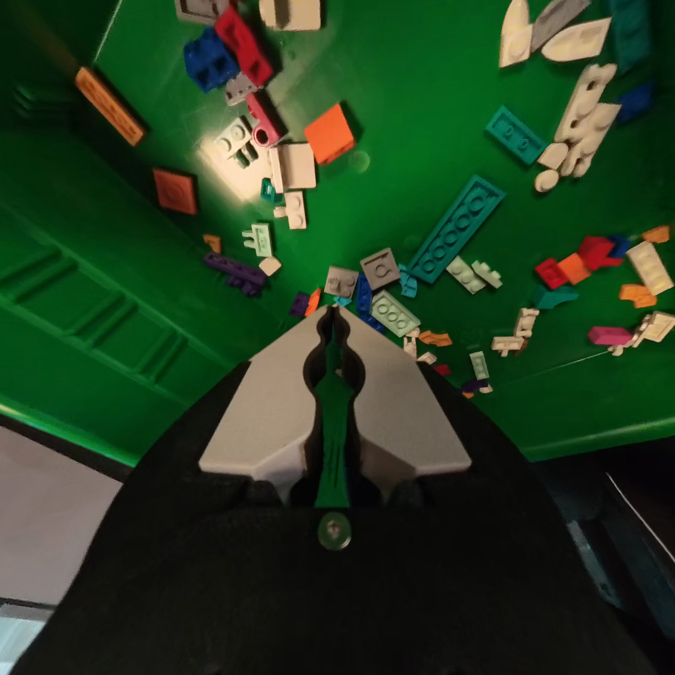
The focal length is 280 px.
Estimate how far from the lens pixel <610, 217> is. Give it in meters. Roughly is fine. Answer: Its depth is about 0.12 m.
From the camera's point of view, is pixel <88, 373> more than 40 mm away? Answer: yes
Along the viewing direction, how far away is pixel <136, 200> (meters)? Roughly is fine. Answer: 0.13 m from the camera.
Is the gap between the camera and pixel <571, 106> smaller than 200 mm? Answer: yes
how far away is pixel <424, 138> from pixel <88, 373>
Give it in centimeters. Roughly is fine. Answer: It's about 15 cm.
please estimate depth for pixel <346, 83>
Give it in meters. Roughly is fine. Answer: Its depth is about 0.10 m.
